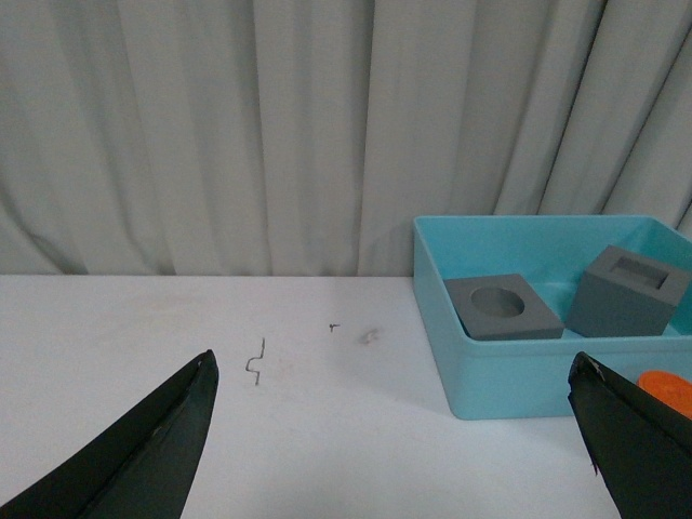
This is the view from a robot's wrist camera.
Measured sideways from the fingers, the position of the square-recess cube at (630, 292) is 28 cm to the right.
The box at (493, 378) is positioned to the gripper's right.
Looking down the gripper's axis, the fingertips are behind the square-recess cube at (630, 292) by 29 cm.
